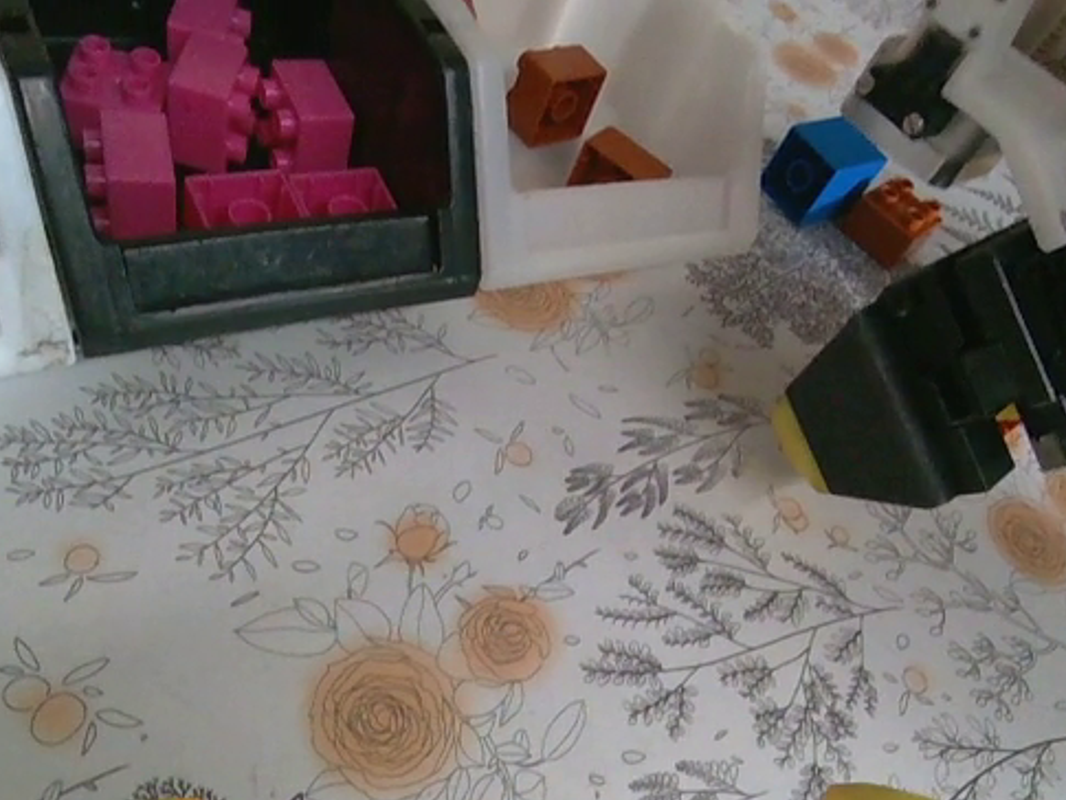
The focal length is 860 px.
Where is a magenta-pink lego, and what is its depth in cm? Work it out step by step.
Location: (308, 124)
Opposite edges: (264, 115), (352, 115)
Apparent size = 352 - 264 = 88 px
True size: about 3.0 cm
Distance from the camera = focal length * true size / apparent size = 860 * 3.0 / 88 = 29.3 cm
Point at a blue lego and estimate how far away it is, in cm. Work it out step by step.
Location: (827, 163)
Opposite edges: (787, 136), (852, 201)
Apparent size = sqrt((852 - 787)^2 + (201 - 136)^2) = 92 px
True size: about 4.3 cm
Distance from the camera = focal length * true size / apparent size = 860 * 4.3 / 92 = 40.2 cm
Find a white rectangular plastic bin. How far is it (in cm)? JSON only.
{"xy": [684, 86], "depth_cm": 32.5}
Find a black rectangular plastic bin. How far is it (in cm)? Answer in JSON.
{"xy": [192, 284], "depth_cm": 23.0}
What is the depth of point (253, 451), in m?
0.252
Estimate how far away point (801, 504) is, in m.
0.303
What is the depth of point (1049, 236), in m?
0.220
